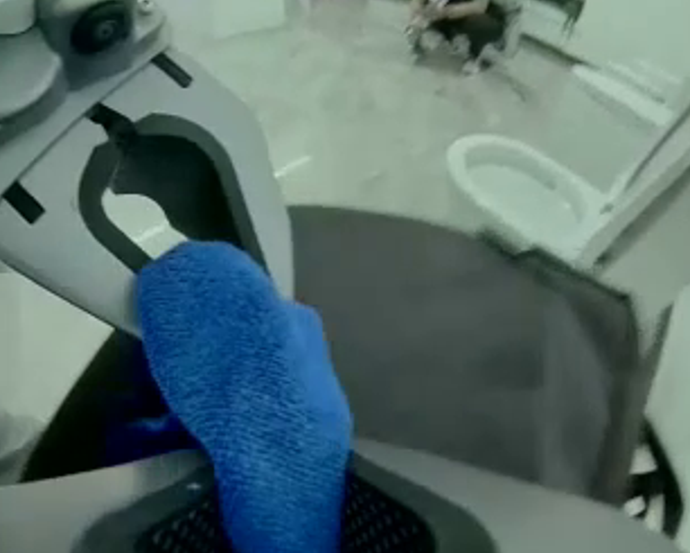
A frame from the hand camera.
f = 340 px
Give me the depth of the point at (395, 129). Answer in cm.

Approximately 159.1 cm

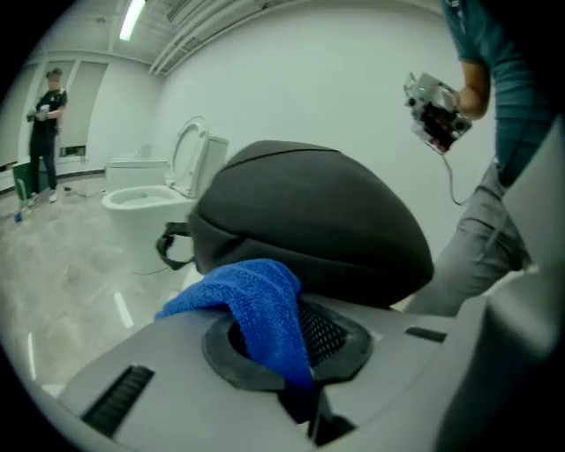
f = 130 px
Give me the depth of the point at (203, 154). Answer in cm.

Approximately 50.8 cm

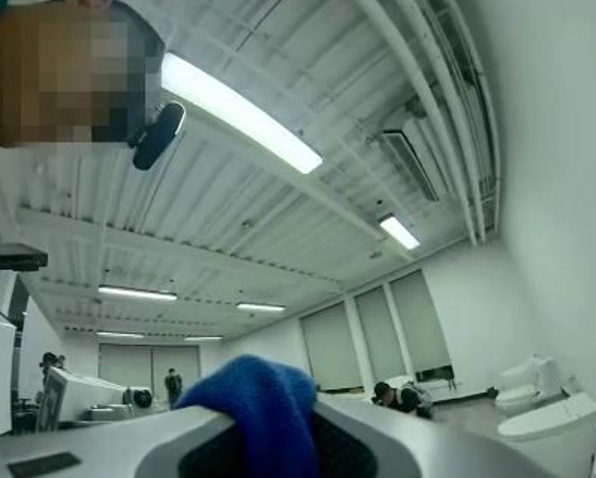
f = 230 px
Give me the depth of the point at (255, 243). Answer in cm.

Approximately 282.6 cm

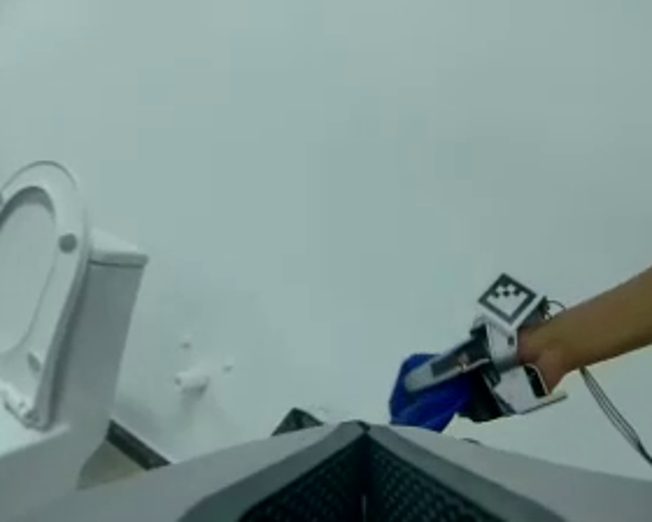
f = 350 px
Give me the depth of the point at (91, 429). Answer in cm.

Approximately 58.4 cm

